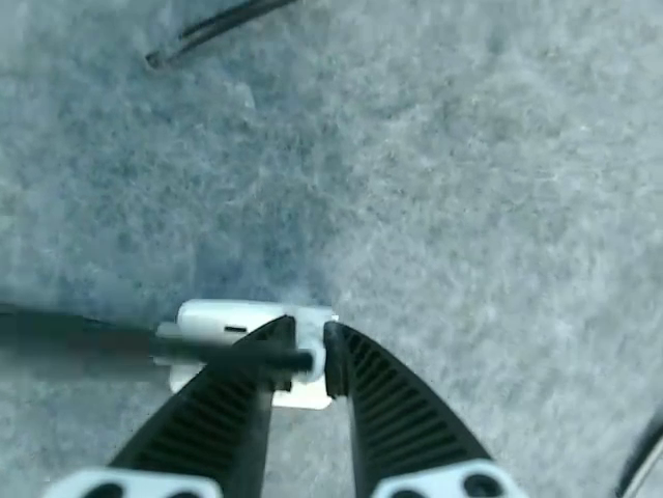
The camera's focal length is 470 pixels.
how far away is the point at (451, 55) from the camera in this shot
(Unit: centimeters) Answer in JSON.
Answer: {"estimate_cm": 12.1}
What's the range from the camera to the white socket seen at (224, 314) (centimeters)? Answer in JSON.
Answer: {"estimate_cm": 13.1}
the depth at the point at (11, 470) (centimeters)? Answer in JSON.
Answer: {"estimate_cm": 14.1}
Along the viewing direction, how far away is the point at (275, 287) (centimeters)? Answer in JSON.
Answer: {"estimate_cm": 13.4}
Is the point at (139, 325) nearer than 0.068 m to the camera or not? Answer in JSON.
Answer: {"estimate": false}
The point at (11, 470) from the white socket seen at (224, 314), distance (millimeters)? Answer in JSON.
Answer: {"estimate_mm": 84}
